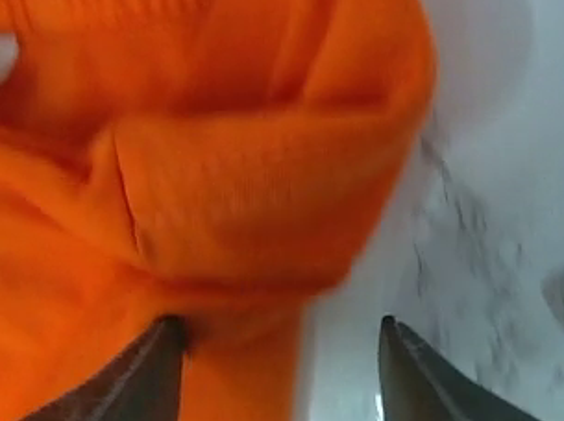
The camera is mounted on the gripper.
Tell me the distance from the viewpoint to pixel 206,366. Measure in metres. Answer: 0.161 m.
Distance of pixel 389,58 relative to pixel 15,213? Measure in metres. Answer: 0.098 m.
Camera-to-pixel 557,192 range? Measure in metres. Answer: 0.132 m.
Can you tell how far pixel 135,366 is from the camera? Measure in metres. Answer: 0.115 m.
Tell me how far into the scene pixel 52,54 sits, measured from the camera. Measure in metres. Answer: 0.175 m.
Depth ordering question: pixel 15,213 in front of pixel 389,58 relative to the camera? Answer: No.
